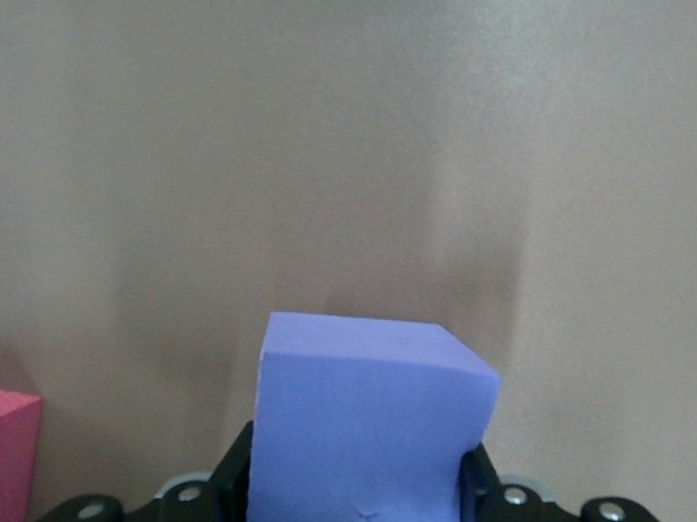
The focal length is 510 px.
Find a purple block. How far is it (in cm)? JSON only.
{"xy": [372, 411], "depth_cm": 12.1}
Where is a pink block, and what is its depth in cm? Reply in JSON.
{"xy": [1, 417], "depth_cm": 17.1}
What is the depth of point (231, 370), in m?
0.190
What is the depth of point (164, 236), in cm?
18.7
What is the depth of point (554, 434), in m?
0.191
